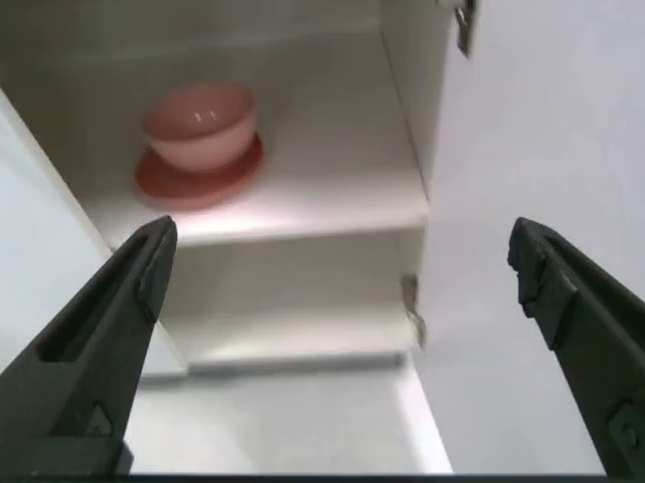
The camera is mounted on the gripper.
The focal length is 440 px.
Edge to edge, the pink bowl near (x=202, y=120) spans 0.138 meters.
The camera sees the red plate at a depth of 0.499 meters.
